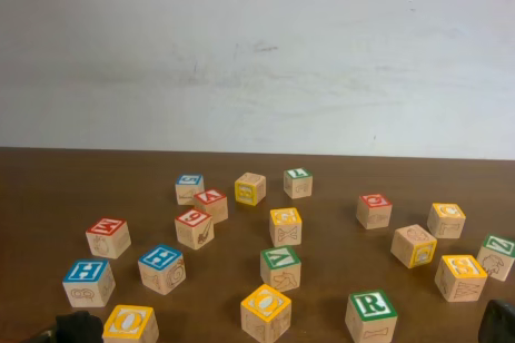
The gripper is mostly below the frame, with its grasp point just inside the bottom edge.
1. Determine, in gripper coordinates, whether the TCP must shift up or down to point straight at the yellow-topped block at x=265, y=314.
Down.
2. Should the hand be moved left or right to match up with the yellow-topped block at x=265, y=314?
Left.
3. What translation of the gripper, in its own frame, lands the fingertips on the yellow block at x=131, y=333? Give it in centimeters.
10.8 cm to the left; 13.1 cm down; 12.4 cm forward.
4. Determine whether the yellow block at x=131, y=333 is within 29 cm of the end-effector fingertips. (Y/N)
Y.
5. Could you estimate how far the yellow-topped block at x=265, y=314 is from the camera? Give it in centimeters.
28.1 cm.
